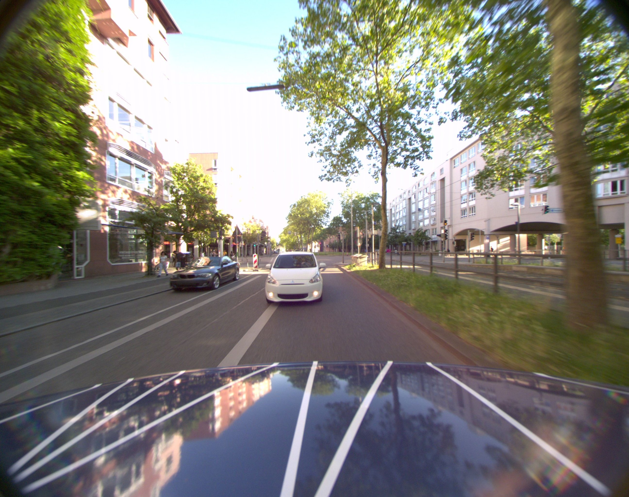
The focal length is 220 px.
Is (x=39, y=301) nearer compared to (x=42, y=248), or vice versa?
(x=39, y=301)

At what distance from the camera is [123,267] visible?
1480 centimetres

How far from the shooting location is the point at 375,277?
10267 mm

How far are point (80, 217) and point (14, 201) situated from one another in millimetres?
3167

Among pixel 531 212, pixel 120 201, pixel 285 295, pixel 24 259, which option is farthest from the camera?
pixel 531 212

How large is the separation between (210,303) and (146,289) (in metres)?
4.62

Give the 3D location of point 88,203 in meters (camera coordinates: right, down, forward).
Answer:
(-11.81, -2.48, 11.49)

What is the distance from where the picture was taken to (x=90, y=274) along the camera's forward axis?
41.8ft

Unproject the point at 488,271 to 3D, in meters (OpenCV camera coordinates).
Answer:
(11.35, 1.33, 14.52)

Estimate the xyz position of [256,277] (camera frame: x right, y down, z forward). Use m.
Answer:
(-3.69, 1.64, 13.76)

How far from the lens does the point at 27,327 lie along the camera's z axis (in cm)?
500

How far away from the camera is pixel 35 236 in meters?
8.76

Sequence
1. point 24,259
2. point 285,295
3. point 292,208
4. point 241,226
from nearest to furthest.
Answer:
point 285,295 → point 24,259 → point 241,226 → point 292,208

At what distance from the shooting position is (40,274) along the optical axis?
8829 mm

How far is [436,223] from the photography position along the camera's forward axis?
52.2 metres

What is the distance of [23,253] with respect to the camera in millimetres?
8283

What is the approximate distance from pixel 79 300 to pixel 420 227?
65025 millimetres

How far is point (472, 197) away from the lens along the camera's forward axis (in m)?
40.5

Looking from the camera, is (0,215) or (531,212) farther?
(531,212)

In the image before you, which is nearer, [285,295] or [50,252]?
[285,295]

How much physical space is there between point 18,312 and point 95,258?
8.24 m

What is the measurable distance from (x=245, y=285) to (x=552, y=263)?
33.4 feet

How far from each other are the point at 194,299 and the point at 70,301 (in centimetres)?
425
